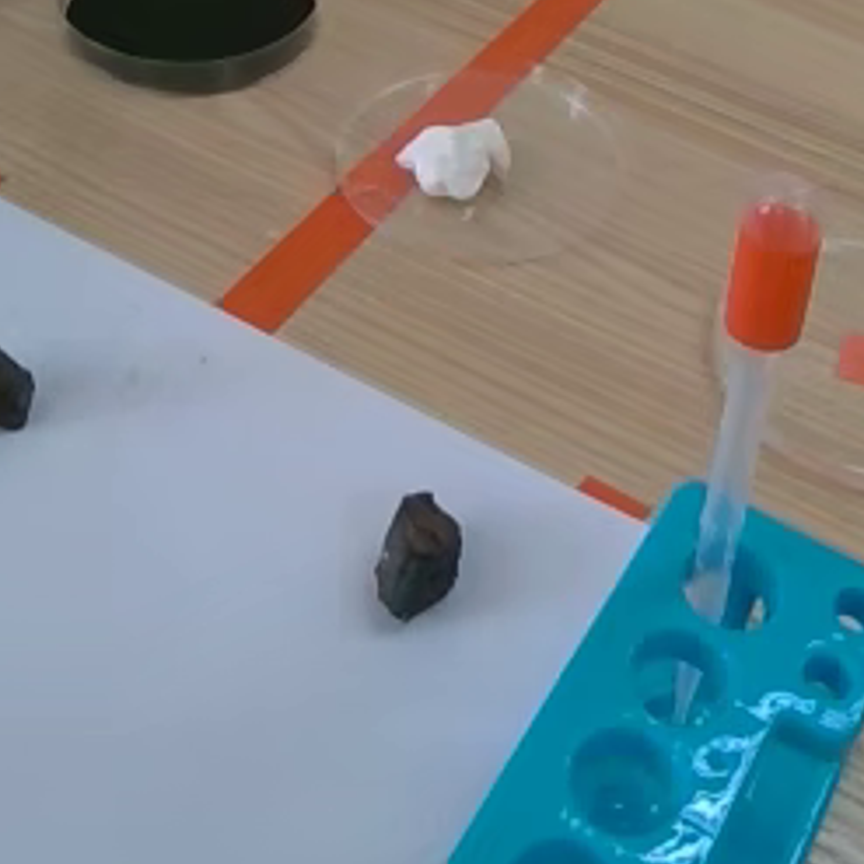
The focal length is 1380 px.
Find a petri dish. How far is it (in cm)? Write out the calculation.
Location: (554, 190)
Endpoints: (336, 176), (619, 160)
Size in the image = √((619 − 336)² + (176 − 160)²) = 283 px
Real size ≈ 9.1 cm
Depth = focal length × real size / size in the image = 1380 × 9.1 / 283 = 44.4 cm
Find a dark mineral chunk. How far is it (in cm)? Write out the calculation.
Location: (414, 575)
Endpoints: (401, 621), (438, 508)
Size in the image = √((438 − 401)² + (621 − 508)²) = 119 px
Real size ≈ 2.7 cm
Depth = focal length × real size / size in the image = 1380 × 2.7 / 119 = 31.3 cm
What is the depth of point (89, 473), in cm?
33.8
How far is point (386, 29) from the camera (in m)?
0.481
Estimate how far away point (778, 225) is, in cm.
20.5
